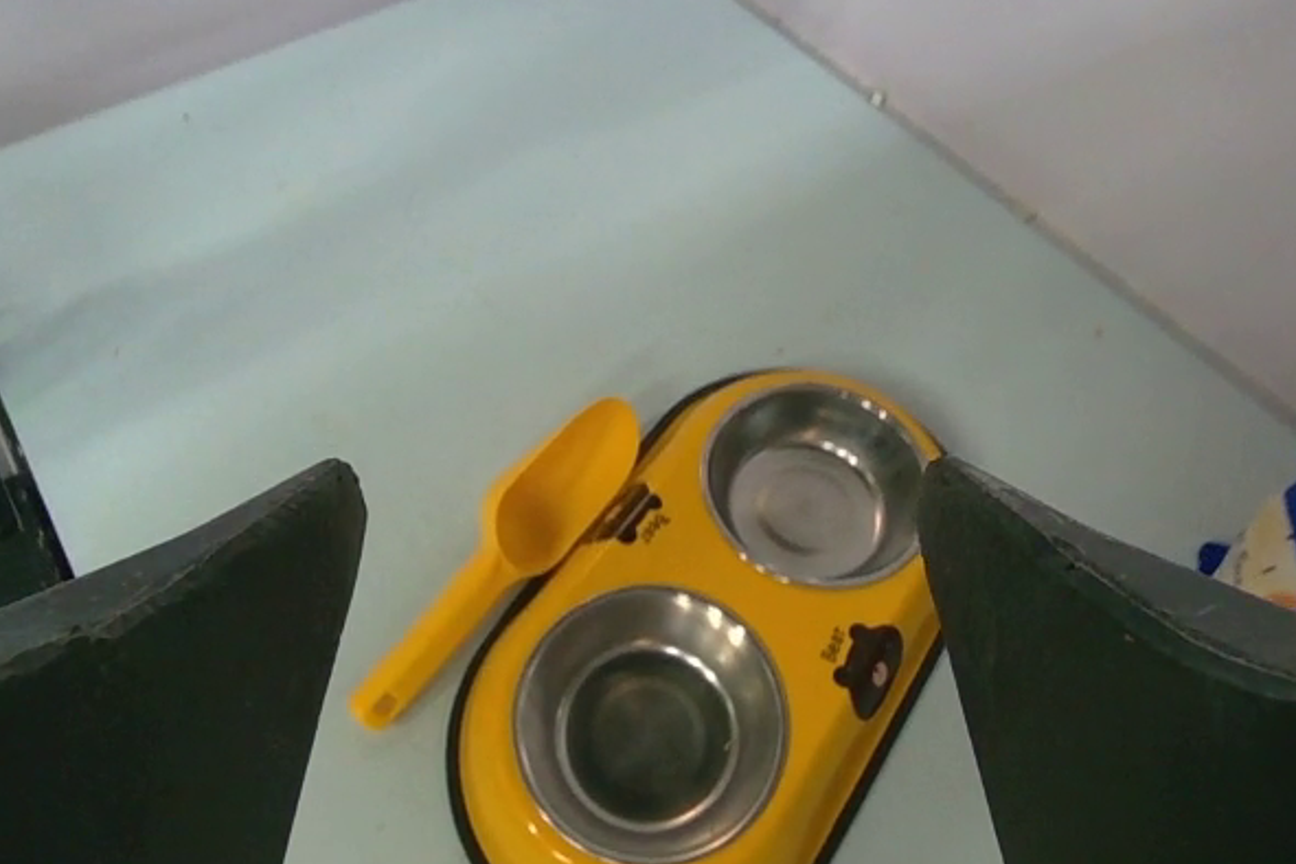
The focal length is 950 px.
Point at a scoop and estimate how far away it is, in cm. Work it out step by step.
Position in the image: (551, 494)
Edges: (351, 697), (635, 414)
Span in pixels = √((635 − 351)² + (697 − 414)²) = 401 px
True span ≈ 22.6 cm
Distance = focal length × true span ÷ span in pixels = 950 × 22.6 ÷ 401 = 53.5 cm
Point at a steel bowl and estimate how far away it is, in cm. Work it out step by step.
Position in the image: (648, 691)
Edges: (514, 726), (786, 726)
Span in pixels = 786 − 514 = 272 px
True span ≈ 13.8 cm
Distance = focal length × true span ÷ span in pixels = 950 × 13.8 ÷ 272 = 48.2 cm
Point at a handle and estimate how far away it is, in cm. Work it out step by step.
Position in the image: (408, 667)
Edges: (363, 722), (498, 564)
Span in pixels = √((498 − 363)² + (722 − 564)²) = 208 px
True span ≈ 10.7 cm
Distance = focal length × true span ÷ span in pixels = 950 × 10.7 ÷ 208 = 48.9 cm
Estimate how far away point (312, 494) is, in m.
0.130
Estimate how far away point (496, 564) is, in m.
0.529
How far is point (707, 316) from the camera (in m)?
0.684
